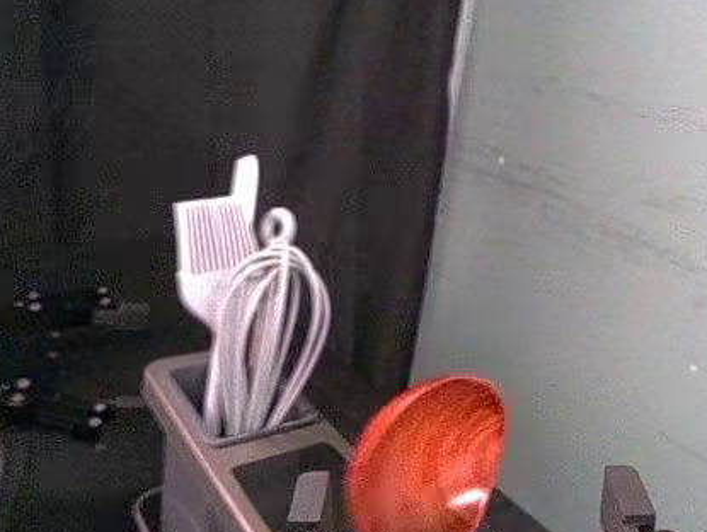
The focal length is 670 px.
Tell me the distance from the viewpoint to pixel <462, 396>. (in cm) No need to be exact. 22
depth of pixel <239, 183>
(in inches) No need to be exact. 12
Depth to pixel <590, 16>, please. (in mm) 728
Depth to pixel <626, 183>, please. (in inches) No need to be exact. 28
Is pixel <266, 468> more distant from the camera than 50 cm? No
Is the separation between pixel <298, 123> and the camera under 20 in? No
